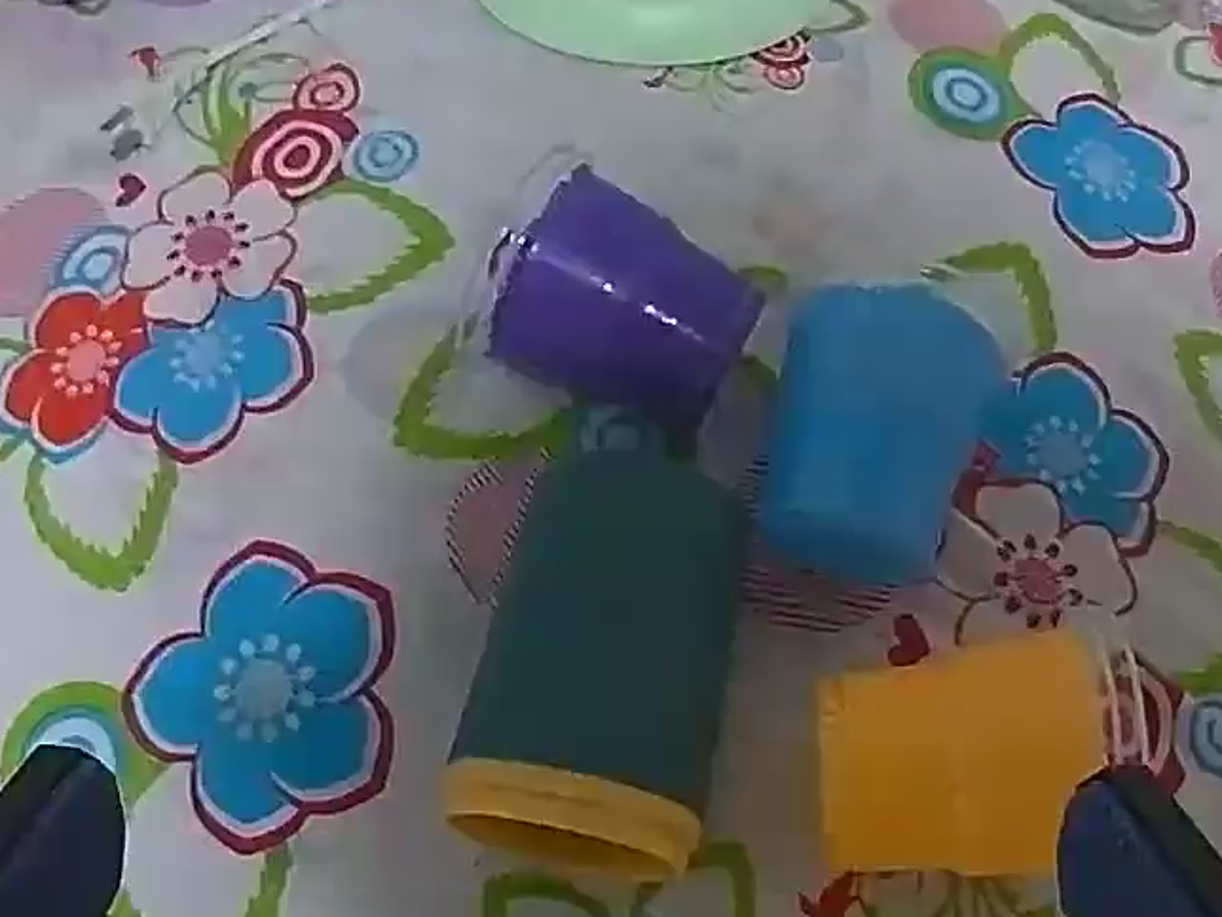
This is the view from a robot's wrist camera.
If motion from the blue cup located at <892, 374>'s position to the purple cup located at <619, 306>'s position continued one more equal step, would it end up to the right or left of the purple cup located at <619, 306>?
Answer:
left
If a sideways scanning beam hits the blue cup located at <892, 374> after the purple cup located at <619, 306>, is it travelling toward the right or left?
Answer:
right
